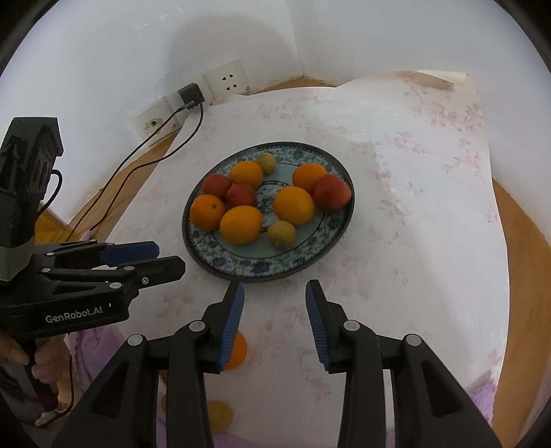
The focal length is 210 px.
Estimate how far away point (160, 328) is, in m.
0.169
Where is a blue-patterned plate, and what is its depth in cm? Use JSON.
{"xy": [255, 262], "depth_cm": 18.0}
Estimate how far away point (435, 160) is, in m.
0.205
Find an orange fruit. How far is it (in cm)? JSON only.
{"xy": [207, 210], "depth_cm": 19.0}
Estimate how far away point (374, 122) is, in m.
0.268
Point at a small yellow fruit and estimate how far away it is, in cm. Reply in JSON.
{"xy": [282, 234], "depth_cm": 16.7}
